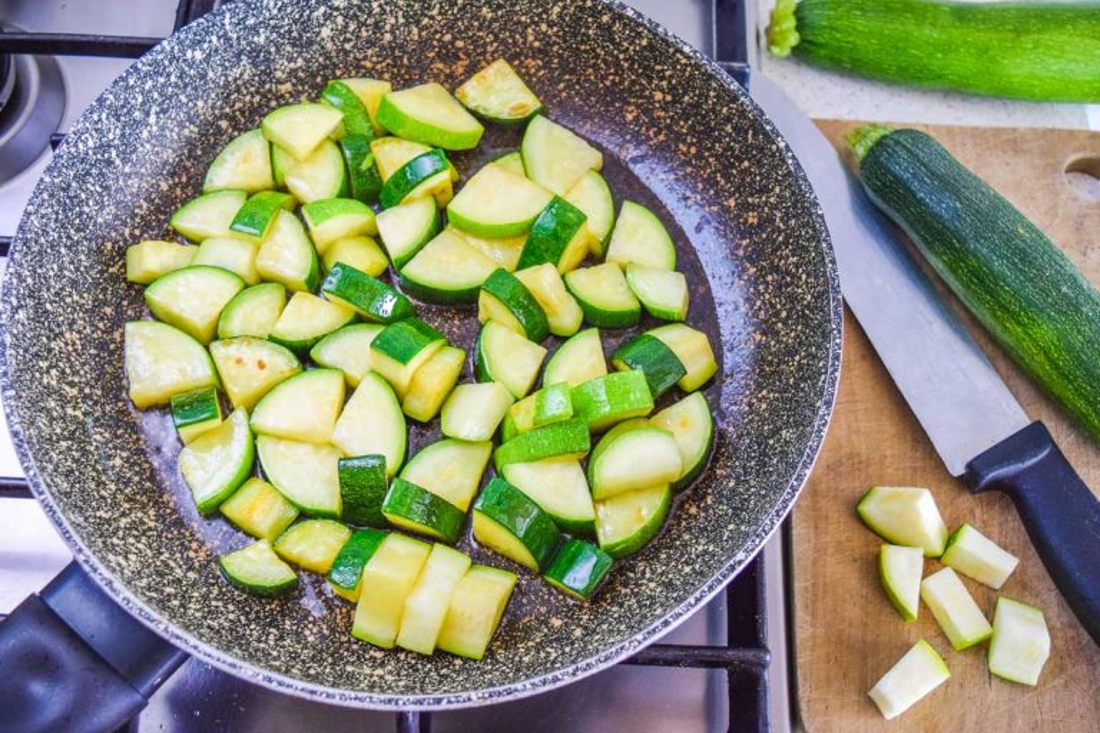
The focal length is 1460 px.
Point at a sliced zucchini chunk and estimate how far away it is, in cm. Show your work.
Pixel: (388, 589)
Edge pixels: (368, 642), (407, 537)
Size in pixels = sqrt((407 - 368)^2 + (642 - 537)^2) = 112 px
Actual size: about 3.6 cm
Distance = focal length * actual size / size in pixels = 1460 * 3.6 / 112 = 46.9 cm
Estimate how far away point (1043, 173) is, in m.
0.607
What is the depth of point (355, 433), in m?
0.507
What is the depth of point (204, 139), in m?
0.570
